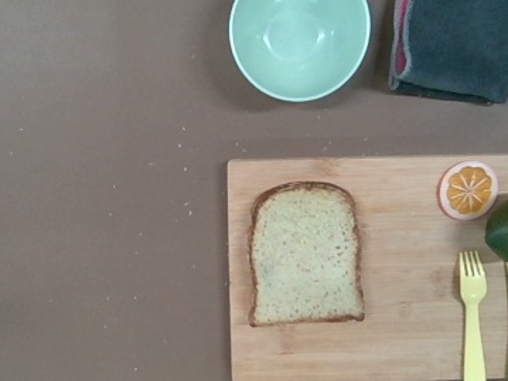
Input: In a top-bottom mirrored copy of this photo, which side shows the cutting board at (409,337), left or right?
Output: Right.
Input: Would a person facing the camera need to reach to their left to get the cutting board at (409,337)?
Output: Yes.
